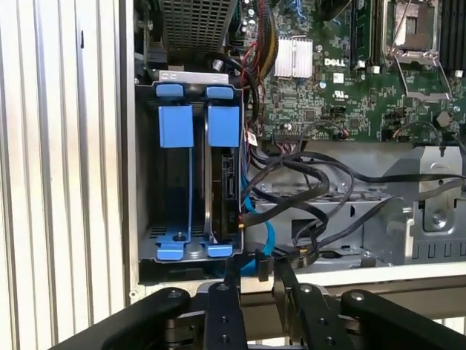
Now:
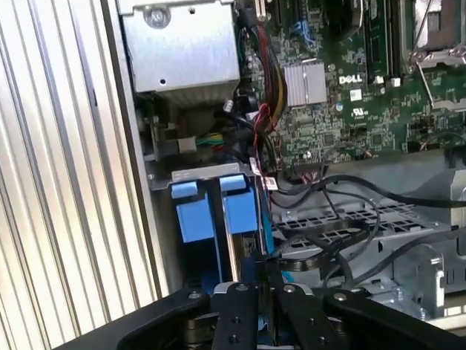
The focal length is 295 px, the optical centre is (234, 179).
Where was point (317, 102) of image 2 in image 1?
[302, 76]
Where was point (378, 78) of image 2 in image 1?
[360, 62]
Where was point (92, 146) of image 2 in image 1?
[71, 84]
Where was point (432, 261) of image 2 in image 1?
[404, 210]
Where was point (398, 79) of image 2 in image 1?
[377, 67]
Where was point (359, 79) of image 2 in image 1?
[343, 64]
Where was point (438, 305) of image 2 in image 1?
[407, 254]
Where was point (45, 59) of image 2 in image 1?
out of view
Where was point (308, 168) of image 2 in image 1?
[287, 139]
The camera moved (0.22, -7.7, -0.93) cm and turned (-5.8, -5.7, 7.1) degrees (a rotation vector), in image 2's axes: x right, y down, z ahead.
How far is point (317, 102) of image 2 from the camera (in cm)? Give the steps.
Match in image 1: (302, 76)
Lens distortion: small
With the camera's turn undone = (302, 76) rotated by (5.8, 5.7, -7.1) degrees = (321, 28)
Disparity in y = 28 - 102 = -74 px
Pixels from centre = 28 - 179 = -151 px
Depth = (focal length * move down - pixels from centre * move ahead) / disparity = (295 * (-7.7) - (-151) * (-0.93)) / (-74) = (-2271.5 - 140.43) / (-74) = -2411.93 / (-74) = 32.6 cm
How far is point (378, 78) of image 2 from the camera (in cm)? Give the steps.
Match in image 1: (360, 62)
Lens distortion: small
With the camera's turn undone = (360, 62) rotated by (5.8, 5.7, -7.1) degrees = (385, 1)
Disparity in y = 1 - 78 = -77 px
Pixels from centre = 1 - 179 = -178 px
Depth = (focal length * move down - pixels from centre * move ahead) / disparity = (295 * (-7.7) - (-178) * (-0.93)) / (-77) = (-2271.5 - 165.54) / (-77) = -2437.04 / (-77) = 31.6 cm
